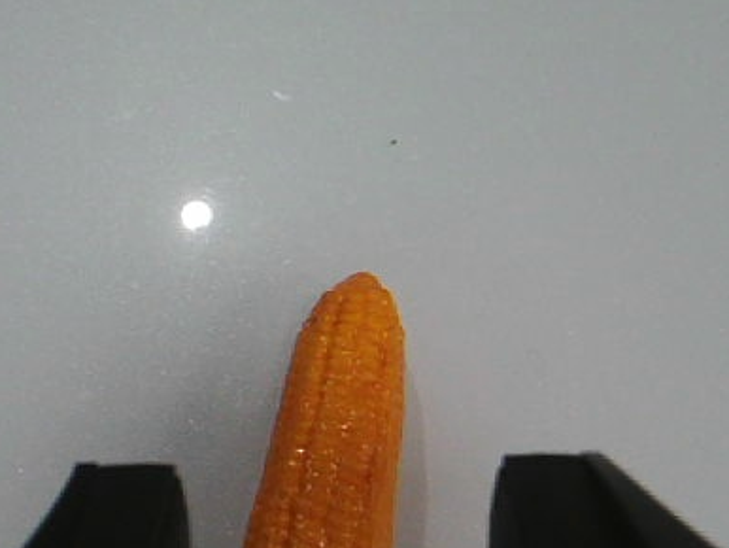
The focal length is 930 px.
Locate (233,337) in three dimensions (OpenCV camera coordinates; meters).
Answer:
(-0.049, 0.024, 0.345)

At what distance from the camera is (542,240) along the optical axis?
365 millimetres

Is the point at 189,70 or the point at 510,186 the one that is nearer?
the point at 510,186

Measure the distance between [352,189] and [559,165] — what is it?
0.09 metres

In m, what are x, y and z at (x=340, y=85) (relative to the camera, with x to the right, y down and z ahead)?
(-0.010, -0.080, 0.398)

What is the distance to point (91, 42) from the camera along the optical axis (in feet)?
1.34

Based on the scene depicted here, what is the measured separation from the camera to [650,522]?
97 mm

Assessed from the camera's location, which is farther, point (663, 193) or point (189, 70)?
point (189, 70)

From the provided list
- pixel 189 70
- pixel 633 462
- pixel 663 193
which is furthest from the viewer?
pixel 189 70

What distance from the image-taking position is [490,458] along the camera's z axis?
32.6cm

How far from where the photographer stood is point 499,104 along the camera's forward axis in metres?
0.39

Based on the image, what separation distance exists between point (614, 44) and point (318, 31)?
0.422 feet

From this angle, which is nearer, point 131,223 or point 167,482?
point 167,482

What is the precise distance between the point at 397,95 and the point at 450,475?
163mm

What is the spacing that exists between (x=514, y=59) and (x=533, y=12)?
2.8cm

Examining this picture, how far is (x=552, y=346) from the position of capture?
34.5 cm

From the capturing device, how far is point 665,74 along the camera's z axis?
0.40 m

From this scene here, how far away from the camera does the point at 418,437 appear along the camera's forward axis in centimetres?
32.9

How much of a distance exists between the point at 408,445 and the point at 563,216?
11.2cm

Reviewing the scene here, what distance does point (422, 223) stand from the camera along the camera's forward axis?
368mm

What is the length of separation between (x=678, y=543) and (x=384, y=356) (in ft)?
0.69

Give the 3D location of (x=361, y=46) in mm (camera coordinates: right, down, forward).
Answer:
(-1, -100, 408)

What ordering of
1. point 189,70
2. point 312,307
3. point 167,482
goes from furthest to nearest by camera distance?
1. point 189,70
2. point 312,307
3. point 167,482
